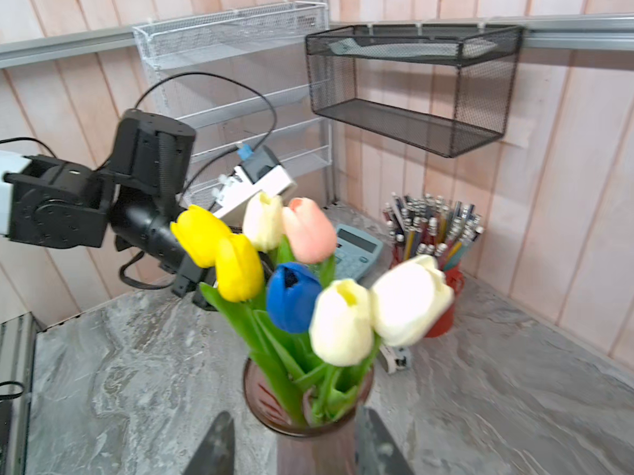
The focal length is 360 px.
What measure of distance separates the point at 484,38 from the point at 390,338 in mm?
386

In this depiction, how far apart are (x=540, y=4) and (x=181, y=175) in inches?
18.83

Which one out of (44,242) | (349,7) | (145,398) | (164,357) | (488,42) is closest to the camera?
(44,242)

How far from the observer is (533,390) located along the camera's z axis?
1.568 feet

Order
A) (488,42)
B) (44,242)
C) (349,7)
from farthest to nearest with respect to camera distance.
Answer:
(349,7)
(488,42)
(44,242)

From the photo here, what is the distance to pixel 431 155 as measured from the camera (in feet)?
2.289

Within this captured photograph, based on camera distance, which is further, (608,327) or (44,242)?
(608,327)

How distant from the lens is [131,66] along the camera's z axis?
0.644 meters

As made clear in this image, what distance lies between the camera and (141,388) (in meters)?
0.536

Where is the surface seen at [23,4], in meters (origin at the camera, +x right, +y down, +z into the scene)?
(-0.467, -0.346, 0.535)

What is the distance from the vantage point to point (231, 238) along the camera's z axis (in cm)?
24.4

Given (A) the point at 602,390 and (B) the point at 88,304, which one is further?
(B) the point at 88,304

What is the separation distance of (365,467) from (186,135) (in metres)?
0.312

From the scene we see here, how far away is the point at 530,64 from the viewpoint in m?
0.497

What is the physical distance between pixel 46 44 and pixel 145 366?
503 millimetres

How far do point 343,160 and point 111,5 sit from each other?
1.866ft

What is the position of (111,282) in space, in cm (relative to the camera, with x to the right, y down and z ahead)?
(-45.4, 9.2, 77.5)

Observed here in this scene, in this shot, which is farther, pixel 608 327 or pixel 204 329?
pixel 204 329

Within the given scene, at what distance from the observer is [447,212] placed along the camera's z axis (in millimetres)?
487

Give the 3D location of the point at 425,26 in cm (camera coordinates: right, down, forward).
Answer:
(16.4, -30.1, 54.6)

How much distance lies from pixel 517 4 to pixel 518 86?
9.7 cm

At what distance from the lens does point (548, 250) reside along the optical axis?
22.11 inches

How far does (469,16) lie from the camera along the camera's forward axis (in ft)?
1.764
